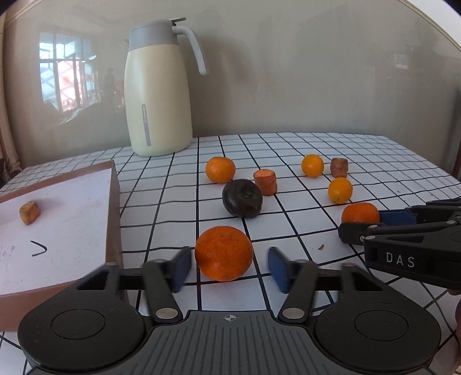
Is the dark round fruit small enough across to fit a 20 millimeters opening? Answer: no
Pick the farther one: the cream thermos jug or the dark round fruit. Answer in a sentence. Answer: Between the cream thermos jug and the dark round fruit, the one lying at greater depth is the cream thermos jug.
